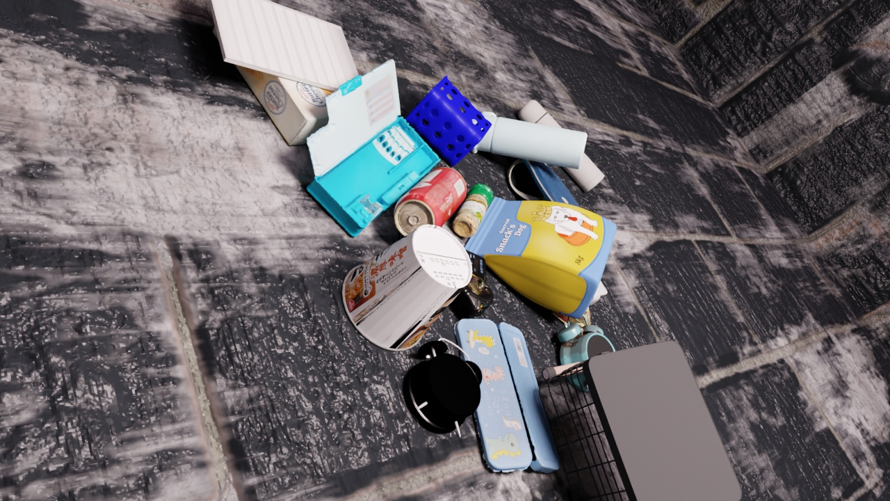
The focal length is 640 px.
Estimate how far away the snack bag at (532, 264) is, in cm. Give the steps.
Edges: (482, 219), (602, 275)
Physical size parallel to the image plane ≈ 20.9 cm
Size in pixels = sqrt((602 - 482)^2 + (275 - 219)^2) = 132 px
Depth = focal length * physical size / size in pixels = 640 * 20.9 / 132 = 101.3 cm
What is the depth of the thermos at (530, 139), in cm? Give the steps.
Edges: (485, 134), (583, 154)
Physical size parallel to the image plane ≈ 17.8 cm
Size in pixels = sqrt((583 - 485)^2 + (154 - 134)^2) = 100 px
Depth = focal length * physical size / size in pixels = 640 * 17.8 / 100 = 113.9 cm
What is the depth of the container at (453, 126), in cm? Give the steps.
Edges: (424, 97), (473, 149)
Physical size parallel to the image plane ≈ 12.1 cm
Size in pixels = sqrt((473 - 424)^2 + (149 - 97)^2) = 71 px
Depth = focal length * physical size / size in pixels = 640 * 12.1 / 71 = 109.1 cm
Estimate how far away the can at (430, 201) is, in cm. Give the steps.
Edges: (398, 232), (463, 176)
Physical size parallel to the image plane ≈ 12.0 cm
Size in pixels = sqrt((463 - 398)^2 + (232 - 176)^2) = 86 px
Depth = focal length * physical size / size in pixels = 640 * 12.0 / 86 = 89.3 cm
